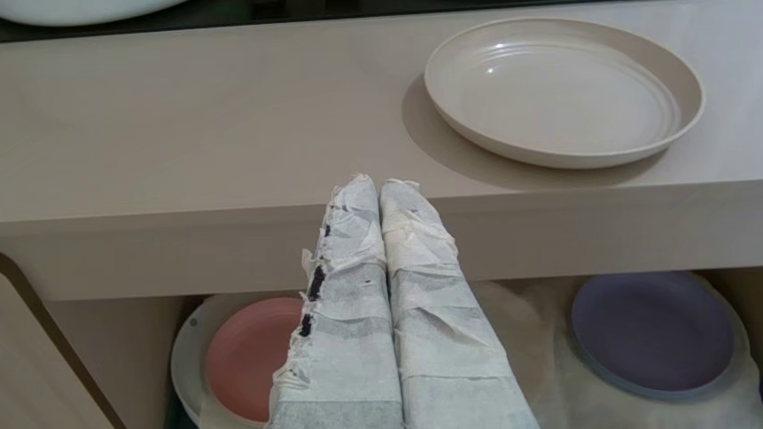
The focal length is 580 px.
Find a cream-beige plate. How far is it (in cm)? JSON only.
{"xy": [574, 97], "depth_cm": 45.7}
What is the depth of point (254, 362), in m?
0.803
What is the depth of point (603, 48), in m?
0.492
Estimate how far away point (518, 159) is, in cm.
39.2
